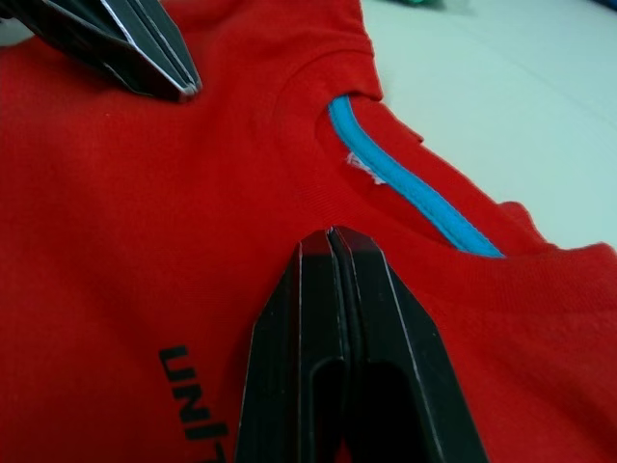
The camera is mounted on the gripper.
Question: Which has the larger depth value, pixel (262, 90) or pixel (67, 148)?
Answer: Pixel (262, 90).

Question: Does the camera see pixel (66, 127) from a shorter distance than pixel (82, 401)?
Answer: Nope.

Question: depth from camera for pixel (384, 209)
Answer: 4.5 inches.

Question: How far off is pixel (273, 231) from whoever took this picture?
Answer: 3.9 inches.

